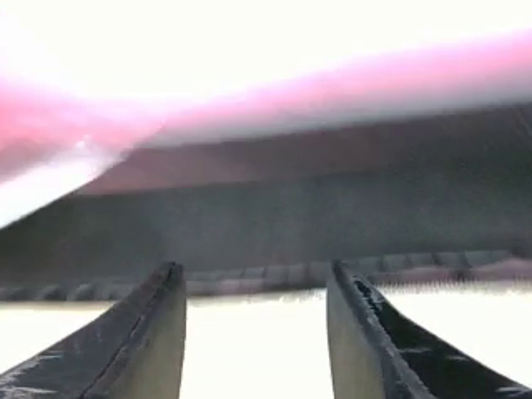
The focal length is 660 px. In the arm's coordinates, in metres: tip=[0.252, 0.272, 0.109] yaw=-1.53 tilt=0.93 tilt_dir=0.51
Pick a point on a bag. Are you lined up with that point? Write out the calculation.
Bag: at (379, 172)
Where the gripper would land if it went straight down: (395, 230)
Error right in the picture ≈ -0.005 m
Error up in the picture ≈ 0.020 m
Picture right, in the arm's axes = (cos(yaw), sin(yaw)) = (cos(-1.53), sin(-1.53)) = (0.041, -0.999)
Picture up, in the arm's axes = (-sin(yaw), cos(yaw)) = (0.999, 0.041)
Move = error right × picture right + error up × picture up = -0.005 × (0.041, -0.999) + 0.020 × (0.999, 0.041) = (0.020, 0.006) m
Target = tip + move = (0.252, 0.272) + (0.020, 0.006) = (0.272, 0.278) m
Distance to move = √(0.020² + 0.006²) = 0.021 m
Lined up (within 0.02 m)? 0.021 ≥ 0.02, so no
